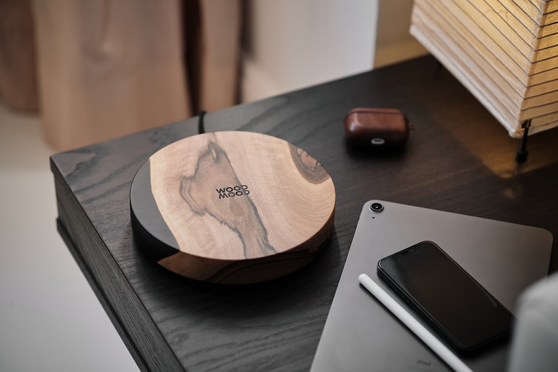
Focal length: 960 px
**Question:** What's the span of the brown leather earbud case along its longest direction?
**Answer:** It comes to about 6.4 centimeters.

**Question:** How much is the width of the round wooden charger?
**Answer:** Around 17.9 centimeters, I'd say.

**Question:** closer one? the brown leather earbud case / the black smartphone
**Answer:** The black smartphone, I think.

**Question:** How far into the scene is the round wooden charger, counting from the camera?
**Answer:** I'd say 84.7 centimeters.

